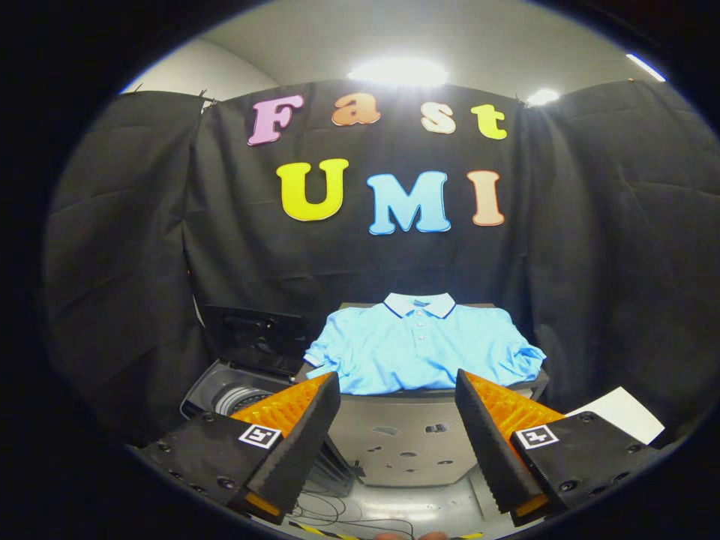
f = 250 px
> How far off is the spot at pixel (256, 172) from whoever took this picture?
38.2 in.
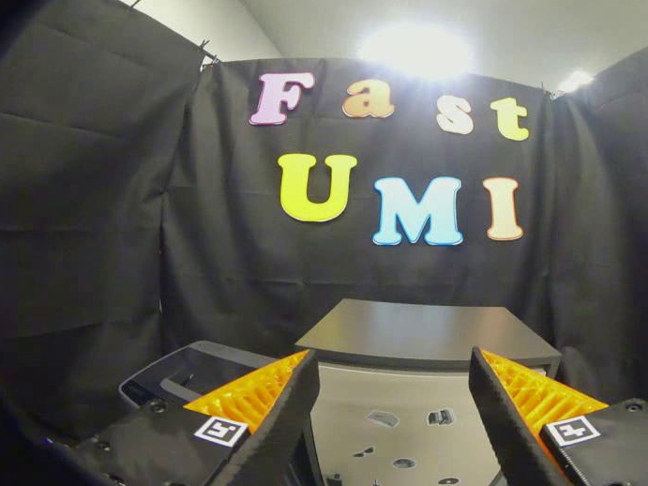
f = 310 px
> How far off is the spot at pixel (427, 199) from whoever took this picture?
42.5 in.
